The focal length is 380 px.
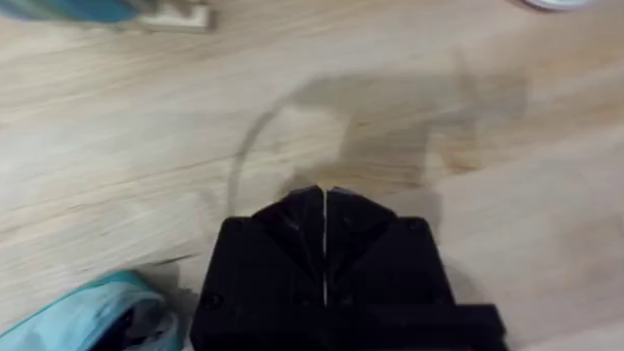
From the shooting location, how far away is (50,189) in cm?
29.3

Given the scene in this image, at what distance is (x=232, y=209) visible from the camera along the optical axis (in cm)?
28.3

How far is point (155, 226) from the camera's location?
11.34 inches

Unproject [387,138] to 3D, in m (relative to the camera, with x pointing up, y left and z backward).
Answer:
(0.027, -0.055, -0.273)

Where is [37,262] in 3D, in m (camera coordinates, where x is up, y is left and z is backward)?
(-0.067, 0.212, -0.296)

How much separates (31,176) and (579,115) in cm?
41.1

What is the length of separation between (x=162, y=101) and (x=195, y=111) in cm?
2.6

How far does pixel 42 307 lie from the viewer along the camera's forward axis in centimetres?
29.6

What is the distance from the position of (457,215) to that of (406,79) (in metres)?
0.10

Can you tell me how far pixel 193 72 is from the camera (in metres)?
0.28

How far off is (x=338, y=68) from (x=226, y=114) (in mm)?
90

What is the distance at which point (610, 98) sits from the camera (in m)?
0.26

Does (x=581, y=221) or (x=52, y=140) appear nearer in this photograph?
(x=581, y=221)

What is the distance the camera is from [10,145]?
0.29 meters

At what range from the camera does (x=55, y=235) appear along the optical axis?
0.29m

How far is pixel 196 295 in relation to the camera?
28.8cm

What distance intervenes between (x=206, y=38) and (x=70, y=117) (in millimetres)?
121

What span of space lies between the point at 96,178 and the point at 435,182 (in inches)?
10.03

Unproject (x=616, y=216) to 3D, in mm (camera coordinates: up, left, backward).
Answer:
(-29, -218, -263)
